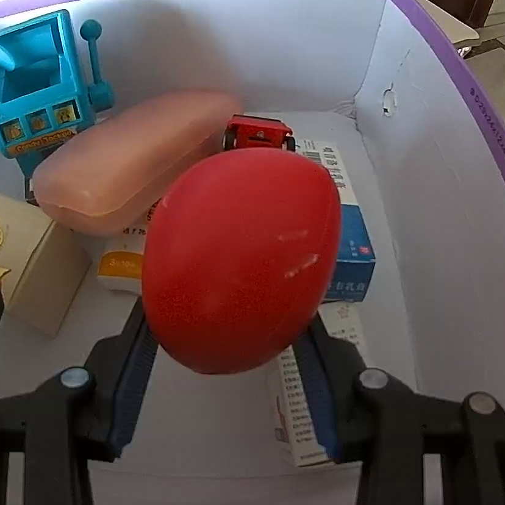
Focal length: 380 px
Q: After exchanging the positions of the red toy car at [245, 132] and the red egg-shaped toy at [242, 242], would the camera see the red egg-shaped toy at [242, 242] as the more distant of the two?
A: yes
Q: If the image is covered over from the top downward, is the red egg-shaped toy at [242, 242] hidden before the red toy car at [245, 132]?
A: no
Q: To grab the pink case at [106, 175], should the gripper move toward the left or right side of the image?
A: left
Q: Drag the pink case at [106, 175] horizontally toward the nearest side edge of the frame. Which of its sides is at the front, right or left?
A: left
